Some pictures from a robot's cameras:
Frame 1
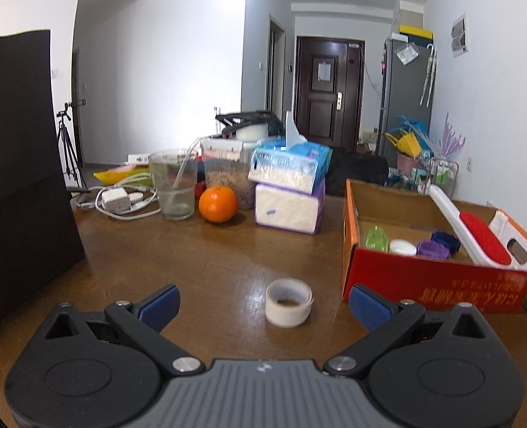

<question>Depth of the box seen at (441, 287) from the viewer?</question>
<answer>0.23 metres</answer>
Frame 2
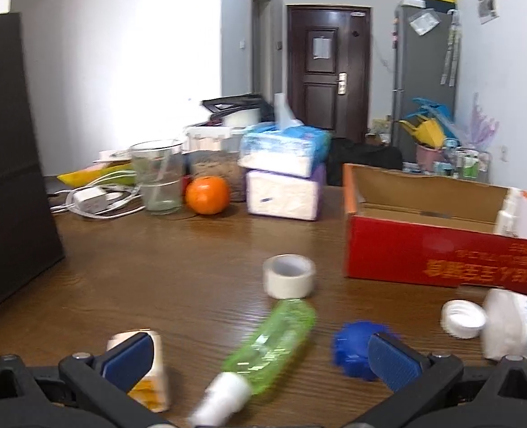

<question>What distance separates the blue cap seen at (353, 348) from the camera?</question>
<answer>0.23 metres</answer>
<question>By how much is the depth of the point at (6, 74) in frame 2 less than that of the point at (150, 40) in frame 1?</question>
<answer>2.24 metres</answer>
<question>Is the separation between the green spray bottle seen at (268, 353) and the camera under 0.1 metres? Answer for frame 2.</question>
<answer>no</answer>
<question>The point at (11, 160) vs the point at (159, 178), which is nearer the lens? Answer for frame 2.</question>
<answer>the point at (11, 160)</answer>
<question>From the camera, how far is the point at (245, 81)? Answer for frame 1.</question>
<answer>2.56 metres</answer>
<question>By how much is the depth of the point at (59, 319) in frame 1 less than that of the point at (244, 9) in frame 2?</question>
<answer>2.83 metres</answer>
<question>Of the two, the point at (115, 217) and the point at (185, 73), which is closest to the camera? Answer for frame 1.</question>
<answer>the point at (115, 217)</answer>
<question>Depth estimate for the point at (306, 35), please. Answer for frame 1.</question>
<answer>3.83 metres</answer>
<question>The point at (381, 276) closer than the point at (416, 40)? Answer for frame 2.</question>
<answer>yes</answer>
